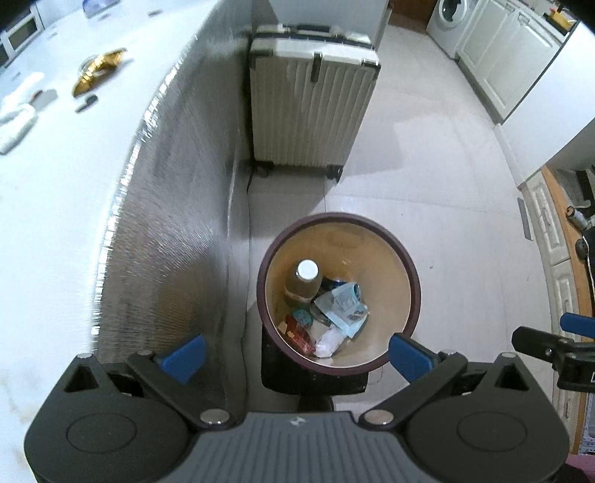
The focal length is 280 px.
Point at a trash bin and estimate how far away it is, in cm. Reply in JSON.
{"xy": [411, 275], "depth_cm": 40.7}
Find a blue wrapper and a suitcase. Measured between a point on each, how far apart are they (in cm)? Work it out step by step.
Blue wrapper: at (344, 308), depth: about 54.7 cm
Suitcase: at (312, 108), depth: about 70.4 cm
Difference across the image: about 55.1 cm
Depth difference = 70.4 - 54.7 = 15.7 cm
Total distance = sqrt(difference across the image^2 + depth difference^2) = sqrt(55.1^2 + 15.7^2) = 57.3 cm
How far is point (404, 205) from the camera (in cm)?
103.6
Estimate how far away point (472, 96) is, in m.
1.38
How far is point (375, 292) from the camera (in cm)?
52.3
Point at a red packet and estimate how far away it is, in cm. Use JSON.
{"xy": [296, 334], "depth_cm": 56.3}
